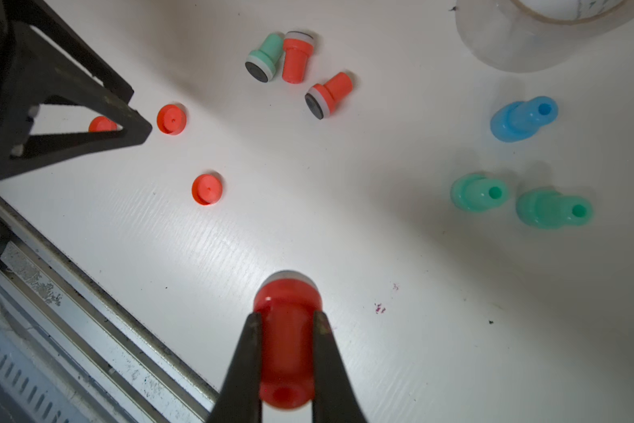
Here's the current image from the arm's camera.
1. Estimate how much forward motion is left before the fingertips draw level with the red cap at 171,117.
around 18.9 cm
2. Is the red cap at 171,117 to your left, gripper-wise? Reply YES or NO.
YES
